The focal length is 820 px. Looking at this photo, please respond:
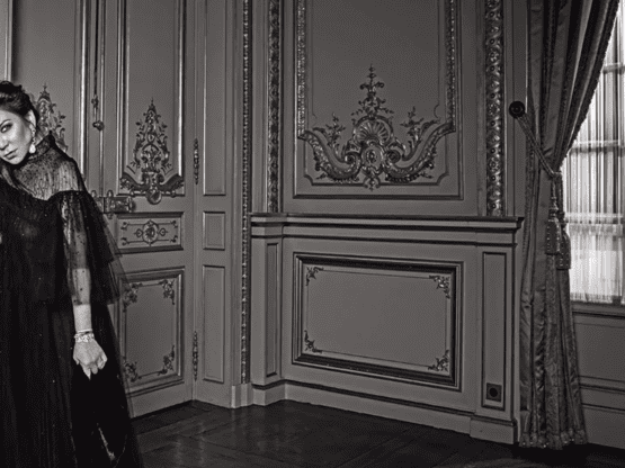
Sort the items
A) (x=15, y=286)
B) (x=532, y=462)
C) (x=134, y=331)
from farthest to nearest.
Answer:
(x=134, y=331), (x=532, y=462), (x=15, y=286)

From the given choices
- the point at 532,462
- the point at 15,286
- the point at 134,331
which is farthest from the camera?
the point at 134,331

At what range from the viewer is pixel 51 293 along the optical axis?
2253 millimetres

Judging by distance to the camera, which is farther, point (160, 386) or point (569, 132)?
point (160, 386)

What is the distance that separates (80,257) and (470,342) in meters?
2.13

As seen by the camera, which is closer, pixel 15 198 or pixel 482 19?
pixel 15 198

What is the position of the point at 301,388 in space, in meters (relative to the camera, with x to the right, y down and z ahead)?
(-0.06, 0.83, 4.38)

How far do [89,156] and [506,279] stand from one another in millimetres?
1991

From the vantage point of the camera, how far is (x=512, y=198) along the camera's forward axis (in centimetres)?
370

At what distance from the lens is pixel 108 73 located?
3838mm

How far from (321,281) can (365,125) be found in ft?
2.79

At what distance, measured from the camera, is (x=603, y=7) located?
3443 millimetres

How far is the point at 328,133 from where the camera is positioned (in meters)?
4.28

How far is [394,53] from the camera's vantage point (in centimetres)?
404

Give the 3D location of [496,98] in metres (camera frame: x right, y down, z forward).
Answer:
(0.83, -0.62, 3.71)

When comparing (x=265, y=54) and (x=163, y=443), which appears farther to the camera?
(x=265, y=54)

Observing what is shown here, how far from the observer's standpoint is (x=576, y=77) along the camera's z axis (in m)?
3.48

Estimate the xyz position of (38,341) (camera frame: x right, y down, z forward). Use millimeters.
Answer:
(-755, 297, 2238)

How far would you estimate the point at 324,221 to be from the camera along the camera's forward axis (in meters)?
4.25

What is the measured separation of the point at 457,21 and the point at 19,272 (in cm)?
246

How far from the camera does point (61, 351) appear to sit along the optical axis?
7.42 ft

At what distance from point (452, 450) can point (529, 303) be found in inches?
28.4

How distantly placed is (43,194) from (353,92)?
2.22 m
